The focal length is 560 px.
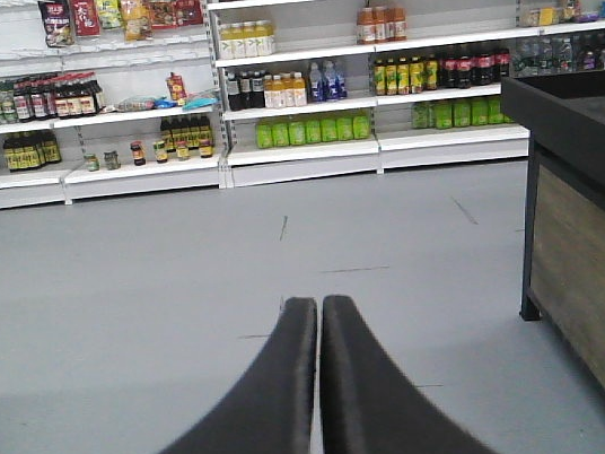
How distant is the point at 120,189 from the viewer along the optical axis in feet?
10.589

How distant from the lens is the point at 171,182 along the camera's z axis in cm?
321.7

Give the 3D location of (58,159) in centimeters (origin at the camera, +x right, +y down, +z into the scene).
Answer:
(-152.2, -42.1, 352.5)

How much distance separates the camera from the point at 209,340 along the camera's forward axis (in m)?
1.810

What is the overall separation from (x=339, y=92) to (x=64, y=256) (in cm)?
168.2

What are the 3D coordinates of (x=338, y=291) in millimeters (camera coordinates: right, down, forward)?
(126, 232, 2000)

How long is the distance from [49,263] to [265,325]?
1.195m

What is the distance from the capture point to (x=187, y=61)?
3345 mm

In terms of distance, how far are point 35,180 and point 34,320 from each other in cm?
144.3

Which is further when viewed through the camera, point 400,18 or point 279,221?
point 400,18

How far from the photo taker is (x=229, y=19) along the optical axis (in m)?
3.214

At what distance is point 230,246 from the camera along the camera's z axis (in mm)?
2453

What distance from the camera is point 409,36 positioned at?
10.636ft

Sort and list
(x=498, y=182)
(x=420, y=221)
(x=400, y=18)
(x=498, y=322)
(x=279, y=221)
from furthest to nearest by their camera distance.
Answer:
1. (x=400, y=18)
2. (x=498, y=182)
3. (x=279, y=221)
4. (x=420, y=221)
5. (x=498, y=322)

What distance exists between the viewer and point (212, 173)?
319.5 cm

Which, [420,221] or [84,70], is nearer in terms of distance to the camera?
[420,221]

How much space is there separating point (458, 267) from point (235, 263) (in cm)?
88.2

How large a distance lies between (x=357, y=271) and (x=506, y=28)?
199.2cm

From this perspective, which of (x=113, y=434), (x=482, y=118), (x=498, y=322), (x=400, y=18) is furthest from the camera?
(x=482, y=118)

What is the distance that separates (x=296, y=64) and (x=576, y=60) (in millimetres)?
1584

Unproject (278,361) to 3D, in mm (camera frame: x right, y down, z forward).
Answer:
(-4, 21, 90)

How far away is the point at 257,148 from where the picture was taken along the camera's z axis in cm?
338.4
